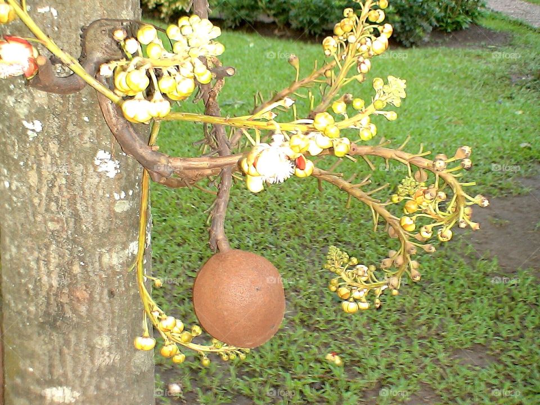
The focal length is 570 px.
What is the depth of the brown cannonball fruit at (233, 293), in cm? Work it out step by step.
Edges: (239, 249), (239, 347)
True span ≈ 19.7 cm
Apparent span = 347 - 249 = 98 px
Depth = focal length * true span / apparent span = 570 * 19.7 / 98 = 114.6 cm
